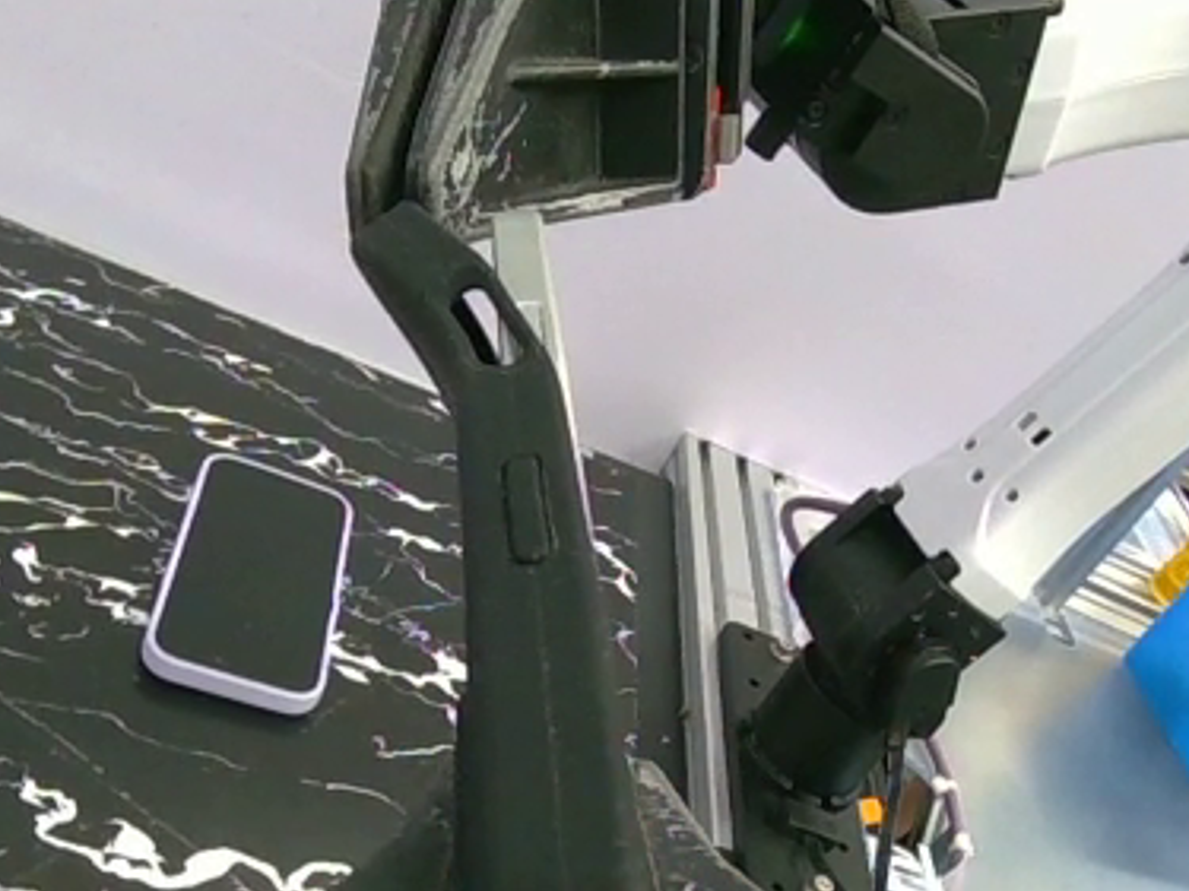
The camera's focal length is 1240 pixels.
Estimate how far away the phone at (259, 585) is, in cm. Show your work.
Actual size ≈ 7.5 cm
Endpoints: (170, 560), (337, 608)
Size in the image = √((337 - 170)² + (608 - 560)²) = 174 px
Distance from the camera = focal length × actual size / size in the image = 1240 × 7.5 / 174 = 53.4 cm
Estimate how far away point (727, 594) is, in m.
0.737
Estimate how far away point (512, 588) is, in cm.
10.6
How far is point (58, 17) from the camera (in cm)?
69.4
